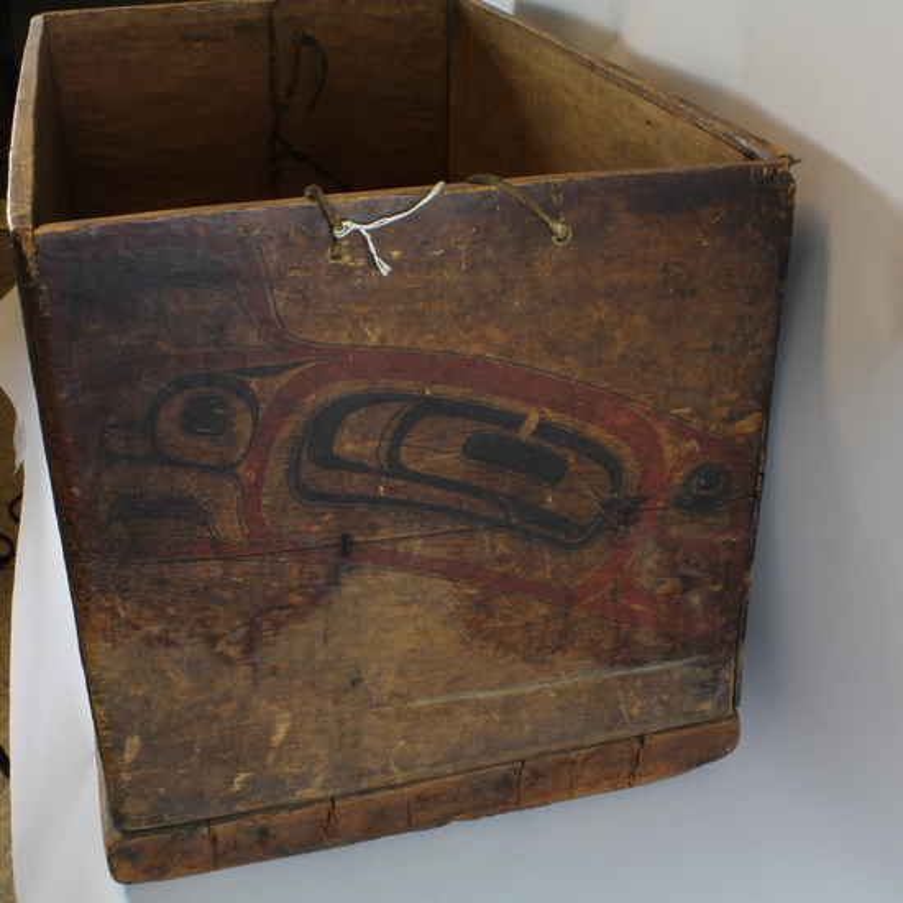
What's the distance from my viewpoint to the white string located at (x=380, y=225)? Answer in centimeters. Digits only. 99.9
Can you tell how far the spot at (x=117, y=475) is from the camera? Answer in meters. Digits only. 1.027
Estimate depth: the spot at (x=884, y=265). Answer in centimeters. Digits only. 106.4
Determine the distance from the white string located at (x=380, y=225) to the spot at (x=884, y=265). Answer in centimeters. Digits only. 32.4
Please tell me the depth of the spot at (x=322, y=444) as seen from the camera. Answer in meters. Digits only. 1.051
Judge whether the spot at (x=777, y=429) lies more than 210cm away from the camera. no
